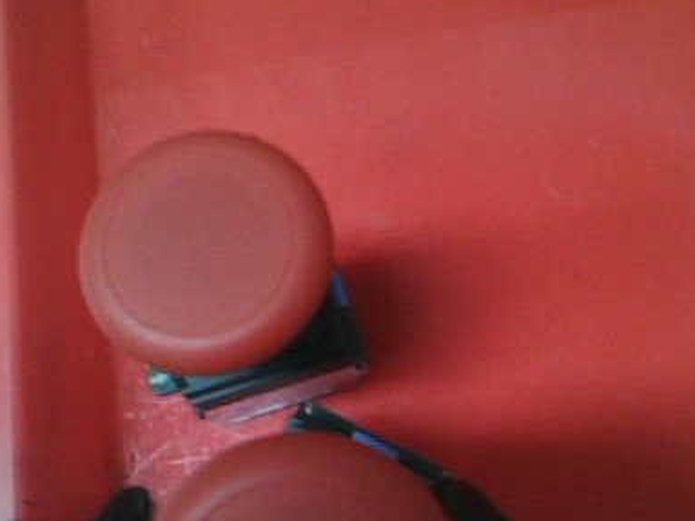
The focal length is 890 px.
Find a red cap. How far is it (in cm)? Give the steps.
Pixel: (207, 242)
Opposite edges: (80, 253), (331, 253)
Size in pixels = 331 − 80 = 251 px
Physical size ≈ 3.8 cm
Depth = focal length × physical size ÷ size in pixels = 890 × 3.8 ÷ 251 = 13.5 cm
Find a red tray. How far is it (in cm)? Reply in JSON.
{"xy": [581, 122], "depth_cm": 21.4}
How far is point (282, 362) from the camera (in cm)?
16.7
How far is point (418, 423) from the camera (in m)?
0.20
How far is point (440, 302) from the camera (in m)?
0.21
